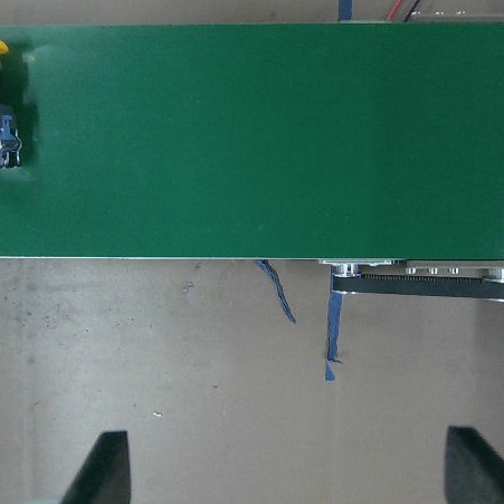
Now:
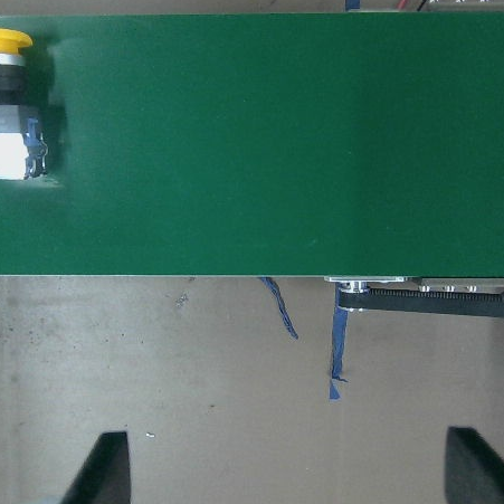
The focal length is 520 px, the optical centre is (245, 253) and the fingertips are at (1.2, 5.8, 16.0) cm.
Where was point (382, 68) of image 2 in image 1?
[371, 72]
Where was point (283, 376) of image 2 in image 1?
[282, 358]
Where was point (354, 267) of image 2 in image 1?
[346, 250]
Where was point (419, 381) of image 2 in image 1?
[409, 363]
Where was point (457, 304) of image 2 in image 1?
[442, 287]
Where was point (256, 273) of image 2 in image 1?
[252, 255]
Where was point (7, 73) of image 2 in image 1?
out of view
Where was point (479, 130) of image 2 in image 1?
[459, 129]
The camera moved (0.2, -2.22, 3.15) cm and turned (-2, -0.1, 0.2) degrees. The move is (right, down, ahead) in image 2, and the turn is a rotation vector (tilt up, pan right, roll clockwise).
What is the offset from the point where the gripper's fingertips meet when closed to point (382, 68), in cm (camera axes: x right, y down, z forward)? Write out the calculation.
In image 1: (371, 72)
Lens distortion: small
Corrected for the turn = (371, 72) rotated by (2, 0.1, -0.2) degrees = (373, 51)
Parallax in y = 51 − 68 = -17 px
Pixels from centre = 51 − 253 = -202 px
Depth = (focal length × move down − pixels from centre × move ahead) / parallax = (520 × (-2.22) − (-202) × 3.15) / (-17) = (-1154.4 − (-636.3)) / (-17) = -518.1 / (-17) = 30.5 cm
Right of the camera = (x − centre x) × depth / focal length = (382 − 245) × 30.5 / 520 = 8.0 cm
Down from the camera = (y − centre y) × depth / focal length = (68 − 253) × 30.5 / 520 = -10.9 cm
Offset = (right, down, depth) − fingertips = (8.0, -10.9, 30.5) − (1.2, 5.8, 16.0) = (6.8, -16.7, 14.5) cm
Between the fingers? no
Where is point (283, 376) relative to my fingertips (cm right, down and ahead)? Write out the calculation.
In image 1: (282, 358)
Lens distortion: small
Corrected for the turn = (282, 358) rotated by (2, 0.1, -0.2) degrees = (283, 339)
Parallax in y = 339 − 376 = -37 px
Pixels from centre = 339 − 253 = 86 px
Depth = (focal length × move down − pixels from centre × move ahead) / parallax = (520 × (-2.22) − 86 × 3.15) / (-37) = (-1154.4 − 270.9) / (-37) = -1425.3 / (-37) = 38.5 cm
Right of the camera = (x − centre x) × depth / focal length = (283 − 245) × 38.5 / 520 = 2.8 cm
Down from the camera = (y − centre y) × depth / focal length = (376 − 253) × 38.5 / 520 = 9.1 cm
Offset = (right, down, depth) − fingertips = (2.8, 9.1, 38.5) − (1.2, 5.8, 16.0) = (1.6, 3.3, 22.5) cm
Between the fingers? no
